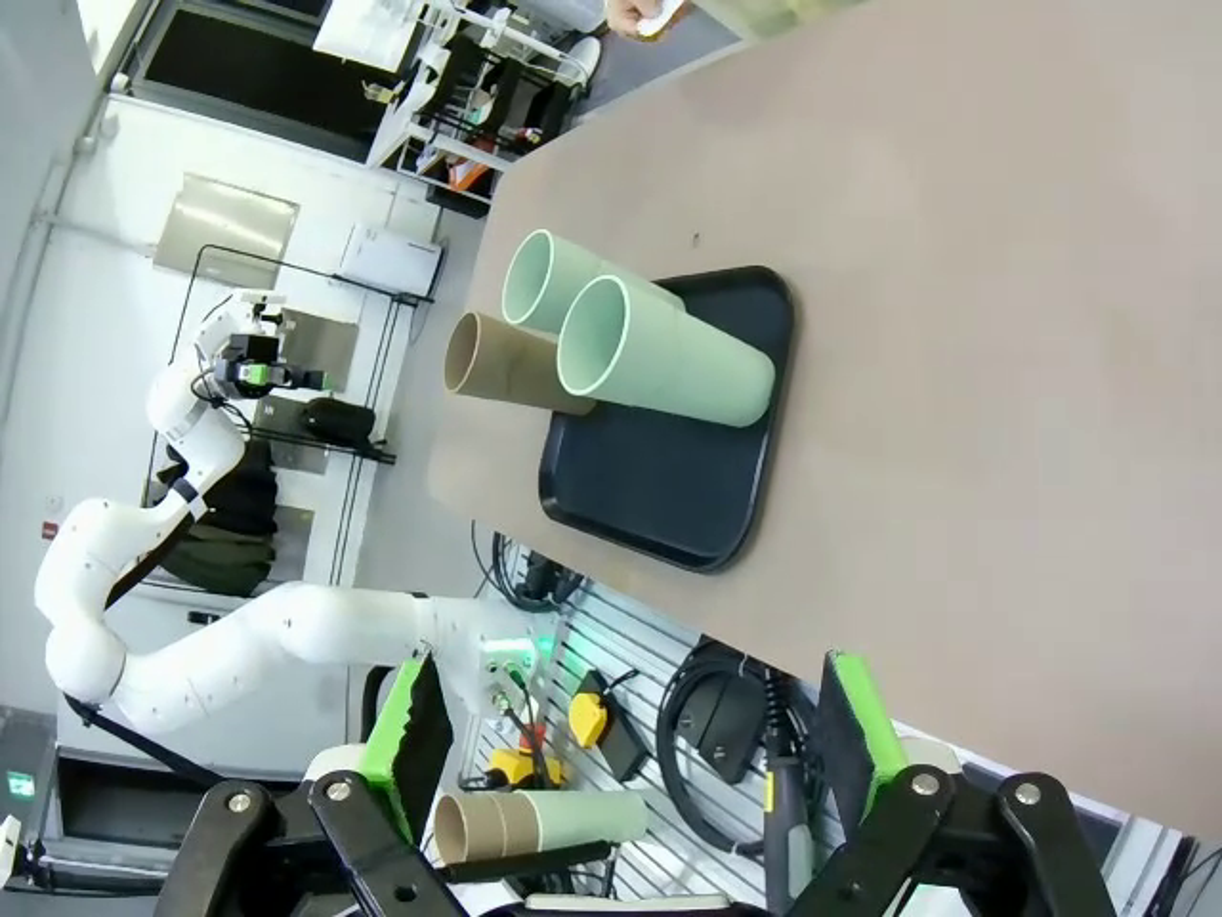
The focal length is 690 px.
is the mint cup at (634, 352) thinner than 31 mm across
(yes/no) No.
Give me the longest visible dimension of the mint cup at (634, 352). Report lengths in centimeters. 17.1
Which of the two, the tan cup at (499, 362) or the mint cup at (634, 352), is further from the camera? tan cup
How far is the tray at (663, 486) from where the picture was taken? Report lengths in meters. 0.631
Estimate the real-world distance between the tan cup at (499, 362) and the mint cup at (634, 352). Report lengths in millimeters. 250
